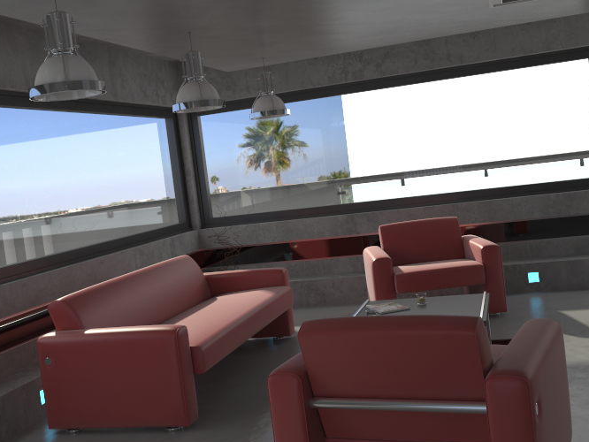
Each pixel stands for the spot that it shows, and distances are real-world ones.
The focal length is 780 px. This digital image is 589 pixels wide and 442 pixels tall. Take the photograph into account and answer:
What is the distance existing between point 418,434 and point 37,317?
12.4ft

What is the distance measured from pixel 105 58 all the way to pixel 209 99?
257 cm

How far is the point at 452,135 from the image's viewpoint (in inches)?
348

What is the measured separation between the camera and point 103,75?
7.62m

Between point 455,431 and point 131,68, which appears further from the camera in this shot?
point 131,68

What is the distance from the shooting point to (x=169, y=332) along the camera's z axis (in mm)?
4876

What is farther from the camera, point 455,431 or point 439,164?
point 439,164

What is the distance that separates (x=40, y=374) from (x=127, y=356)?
111cm

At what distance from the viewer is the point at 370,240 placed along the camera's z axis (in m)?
8.99

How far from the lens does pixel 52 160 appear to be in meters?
6.87

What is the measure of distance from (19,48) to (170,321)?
8.29ft

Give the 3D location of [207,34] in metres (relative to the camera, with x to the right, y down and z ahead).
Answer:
(-0.65, -1.40, 5.85)

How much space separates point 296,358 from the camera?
371cm

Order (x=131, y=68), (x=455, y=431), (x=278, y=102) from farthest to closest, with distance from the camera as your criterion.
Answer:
(x=131, y=68) → (x=278, y=102) → (x=455, y=431)

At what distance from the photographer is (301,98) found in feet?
30.1

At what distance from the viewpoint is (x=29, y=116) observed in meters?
6.60

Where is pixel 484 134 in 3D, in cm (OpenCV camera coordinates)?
(209, -95, 874)

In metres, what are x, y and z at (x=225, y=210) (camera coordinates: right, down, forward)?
(-0.84, -0.12, 9.61)

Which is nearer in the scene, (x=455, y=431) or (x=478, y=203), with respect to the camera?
(x=455, y=431)

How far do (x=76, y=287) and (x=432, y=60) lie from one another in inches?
178

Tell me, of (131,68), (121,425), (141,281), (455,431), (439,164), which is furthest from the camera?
(439,164)

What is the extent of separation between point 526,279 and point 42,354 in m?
5.12

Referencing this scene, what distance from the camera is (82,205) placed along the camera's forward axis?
23.9 ft
